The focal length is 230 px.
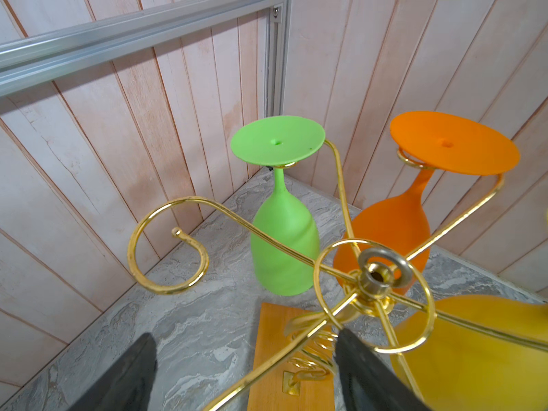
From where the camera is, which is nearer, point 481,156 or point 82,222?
point 481,156

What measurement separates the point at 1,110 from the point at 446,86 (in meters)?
0.63

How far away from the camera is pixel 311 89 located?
560 millimetres

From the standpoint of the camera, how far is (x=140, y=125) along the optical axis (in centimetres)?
35.3

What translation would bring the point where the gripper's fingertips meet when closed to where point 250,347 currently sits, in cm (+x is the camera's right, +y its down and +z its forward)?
(-2.9, 17.1, 28.9)

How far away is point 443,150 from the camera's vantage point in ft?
0.53

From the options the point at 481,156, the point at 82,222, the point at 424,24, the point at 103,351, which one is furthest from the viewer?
the point at 424,24

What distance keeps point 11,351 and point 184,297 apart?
10.34 inches

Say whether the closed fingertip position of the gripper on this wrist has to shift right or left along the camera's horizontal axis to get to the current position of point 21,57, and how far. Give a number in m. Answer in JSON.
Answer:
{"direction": "left", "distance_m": 0.218}

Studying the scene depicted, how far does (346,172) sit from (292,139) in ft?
1.56

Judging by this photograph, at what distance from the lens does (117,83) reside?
303 millimetres

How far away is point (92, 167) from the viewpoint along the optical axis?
313 mm

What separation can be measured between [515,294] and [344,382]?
0.58 m

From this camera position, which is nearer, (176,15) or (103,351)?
(176,15)

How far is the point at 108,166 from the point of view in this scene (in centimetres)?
33.1

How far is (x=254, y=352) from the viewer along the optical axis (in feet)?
1.23

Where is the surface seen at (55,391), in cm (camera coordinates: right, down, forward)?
(-34.5, 27.5, 31.4)

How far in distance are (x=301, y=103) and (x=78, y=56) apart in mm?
466

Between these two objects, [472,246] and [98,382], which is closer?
[98,382]

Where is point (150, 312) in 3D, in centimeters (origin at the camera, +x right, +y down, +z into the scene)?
(-23.4, 18.9, 40.3)

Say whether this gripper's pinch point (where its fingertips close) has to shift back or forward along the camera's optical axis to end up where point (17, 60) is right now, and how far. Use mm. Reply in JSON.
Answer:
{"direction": "forward", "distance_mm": 93}

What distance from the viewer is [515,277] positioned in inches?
21.76

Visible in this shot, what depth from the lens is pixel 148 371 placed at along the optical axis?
0.259 feet

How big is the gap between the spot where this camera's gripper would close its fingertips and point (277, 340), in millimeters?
322

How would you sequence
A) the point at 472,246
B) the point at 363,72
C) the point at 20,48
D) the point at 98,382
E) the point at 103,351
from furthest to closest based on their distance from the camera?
1. the point at 472,246
2. the point at 363,72
3. the point at 103,351
4. the point at 20,48
5. the point at 98,382

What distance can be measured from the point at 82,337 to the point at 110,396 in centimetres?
46.0

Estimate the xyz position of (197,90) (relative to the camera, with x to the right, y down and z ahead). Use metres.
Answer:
(-0.145, -0.201, 0.420)
